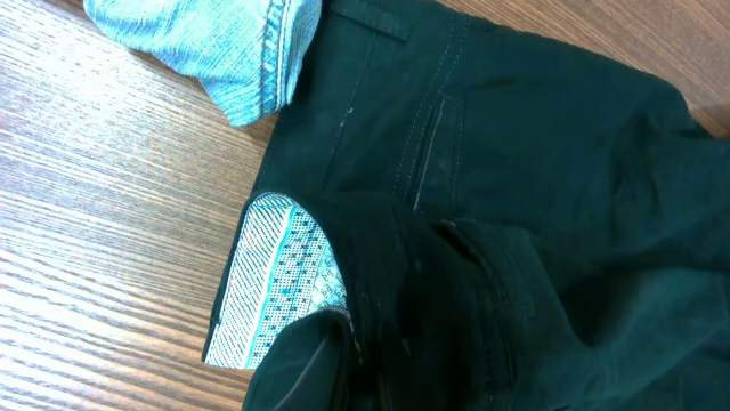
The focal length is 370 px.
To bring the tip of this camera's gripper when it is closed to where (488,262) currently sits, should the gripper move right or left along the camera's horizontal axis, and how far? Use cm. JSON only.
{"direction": "right", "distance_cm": 7.1}

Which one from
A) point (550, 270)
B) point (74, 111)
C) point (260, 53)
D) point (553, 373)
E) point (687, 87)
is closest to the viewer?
point (260, 53)

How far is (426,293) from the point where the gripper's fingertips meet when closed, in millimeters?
103

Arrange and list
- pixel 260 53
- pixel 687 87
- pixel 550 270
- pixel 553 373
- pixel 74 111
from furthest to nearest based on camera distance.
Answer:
pixel 687 87, pixel 550 270, pixel 553 373, pixel 74 111, pixel 260 53

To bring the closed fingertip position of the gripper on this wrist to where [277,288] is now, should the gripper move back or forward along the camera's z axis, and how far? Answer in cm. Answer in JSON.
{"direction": "forward", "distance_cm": 6.4}

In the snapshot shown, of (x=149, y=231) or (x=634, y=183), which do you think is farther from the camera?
(x=634, y=183)

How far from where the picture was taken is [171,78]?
18.8cm

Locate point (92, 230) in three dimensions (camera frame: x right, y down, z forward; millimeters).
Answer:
(-138, 12, 185)

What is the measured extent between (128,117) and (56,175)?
0.143ft

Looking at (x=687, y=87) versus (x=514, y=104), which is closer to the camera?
(x=514, y=104)

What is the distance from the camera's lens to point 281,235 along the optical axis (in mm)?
154

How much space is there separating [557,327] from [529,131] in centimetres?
12.0

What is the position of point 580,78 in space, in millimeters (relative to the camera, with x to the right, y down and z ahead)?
(139, -84, 239)

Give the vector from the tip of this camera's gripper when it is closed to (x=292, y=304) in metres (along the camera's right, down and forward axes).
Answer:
(-0.031, 0.009, 0.066)

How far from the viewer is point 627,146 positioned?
253 millimetres

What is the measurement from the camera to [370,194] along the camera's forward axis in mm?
207

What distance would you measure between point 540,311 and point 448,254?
6.6 cm

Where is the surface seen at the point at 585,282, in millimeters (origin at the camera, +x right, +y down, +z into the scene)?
(149, 51, 250)

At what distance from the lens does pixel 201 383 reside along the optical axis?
207 mm

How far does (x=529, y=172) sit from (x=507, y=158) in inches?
0.77

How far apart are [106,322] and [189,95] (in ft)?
0.413

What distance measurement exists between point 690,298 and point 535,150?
0.521 feet

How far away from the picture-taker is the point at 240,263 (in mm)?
158

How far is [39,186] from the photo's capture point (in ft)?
0.580

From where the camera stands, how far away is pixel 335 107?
201 mm

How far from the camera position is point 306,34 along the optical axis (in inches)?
6.80

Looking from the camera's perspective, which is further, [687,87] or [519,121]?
[687,87]
